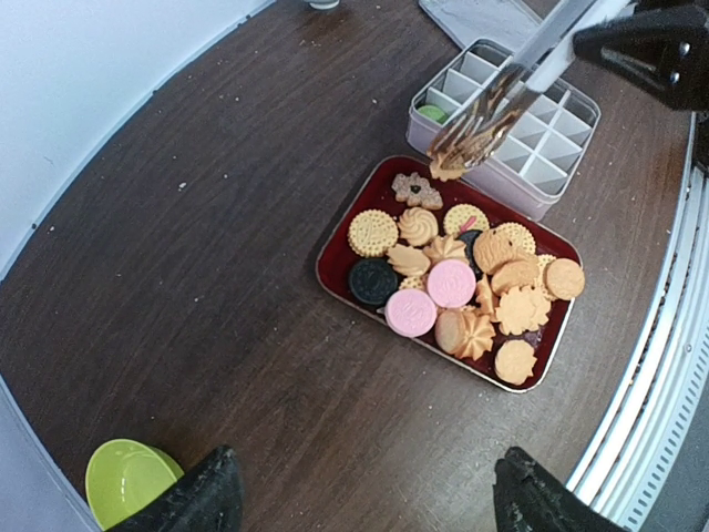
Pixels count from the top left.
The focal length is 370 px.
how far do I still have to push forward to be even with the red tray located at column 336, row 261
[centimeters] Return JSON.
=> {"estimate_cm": 26.7}
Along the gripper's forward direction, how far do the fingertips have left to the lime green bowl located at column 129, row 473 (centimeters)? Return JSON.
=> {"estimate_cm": 11.4}
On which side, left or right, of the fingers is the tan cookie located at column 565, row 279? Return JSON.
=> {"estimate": "right"}
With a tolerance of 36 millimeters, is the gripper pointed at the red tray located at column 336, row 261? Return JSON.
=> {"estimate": false}
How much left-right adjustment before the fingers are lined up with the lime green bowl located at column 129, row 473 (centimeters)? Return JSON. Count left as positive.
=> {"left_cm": 23.5}
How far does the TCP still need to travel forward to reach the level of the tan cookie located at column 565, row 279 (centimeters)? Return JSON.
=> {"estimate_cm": 24.0}
